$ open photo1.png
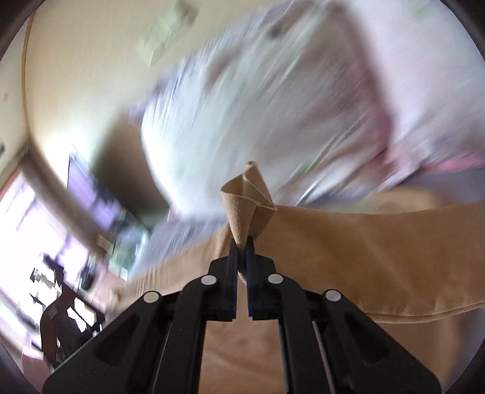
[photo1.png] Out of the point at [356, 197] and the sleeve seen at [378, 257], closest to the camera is the sleeve seen at [378, 257].
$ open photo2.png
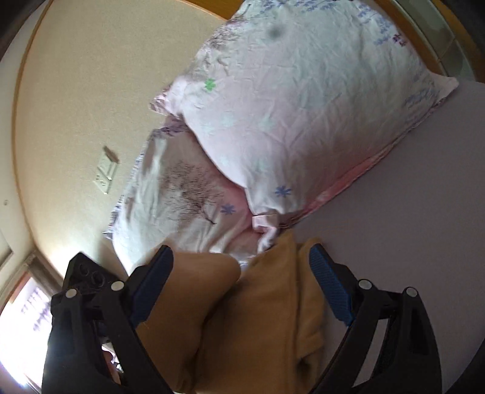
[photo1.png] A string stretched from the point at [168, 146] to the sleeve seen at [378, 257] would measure 42 centimeters.
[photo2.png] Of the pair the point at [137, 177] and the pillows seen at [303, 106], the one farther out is the point at [137, 177].
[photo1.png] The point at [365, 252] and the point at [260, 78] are 25 centimeters apart.
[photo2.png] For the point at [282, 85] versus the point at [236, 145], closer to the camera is the point at [282, 85].
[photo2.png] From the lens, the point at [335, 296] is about 7 centimeters away.
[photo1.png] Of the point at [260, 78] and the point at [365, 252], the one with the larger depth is the point at [260, 78].
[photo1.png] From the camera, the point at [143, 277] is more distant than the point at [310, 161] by 14 centimeters.
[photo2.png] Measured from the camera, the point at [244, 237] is 34 centimeters away.
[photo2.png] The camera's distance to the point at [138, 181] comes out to 37 centimeters.
